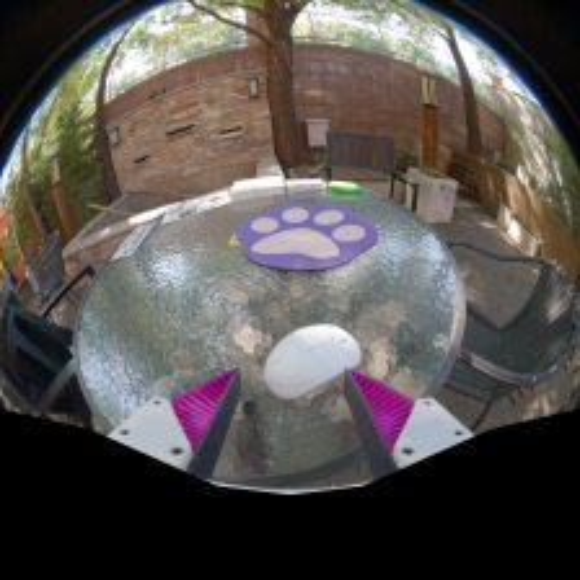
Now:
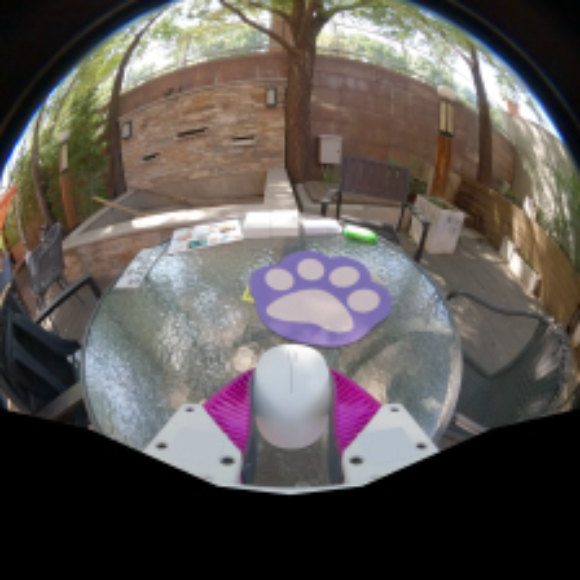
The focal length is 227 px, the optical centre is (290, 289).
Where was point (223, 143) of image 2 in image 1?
[212, 138]
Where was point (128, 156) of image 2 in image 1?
[119, 162]
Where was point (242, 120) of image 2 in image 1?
[227, 113]
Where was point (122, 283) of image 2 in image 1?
[118, 255]
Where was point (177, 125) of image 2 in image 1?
[164, 125]
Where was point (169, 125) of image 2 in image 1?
[156, 126]
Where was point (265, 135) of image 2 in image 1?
[252, 125]
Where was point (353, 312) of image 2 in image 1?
[338, 241]
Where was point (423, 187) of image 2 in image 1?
[414, 161]
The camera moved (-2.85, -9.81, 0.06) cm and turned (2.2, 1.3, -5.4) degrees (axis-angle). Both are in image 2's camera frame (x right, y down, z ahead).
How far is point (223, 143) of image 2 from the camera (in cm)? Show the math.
In image 1: (212, 138)
Lens distortion: too large to triangulate
Depth ≈ 253.9 cm
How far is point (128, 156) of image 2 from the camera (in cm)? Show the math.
In image 1: (119, 162)
Lens distortion: too large to triangulate
Depth ≈ 232.8 cm
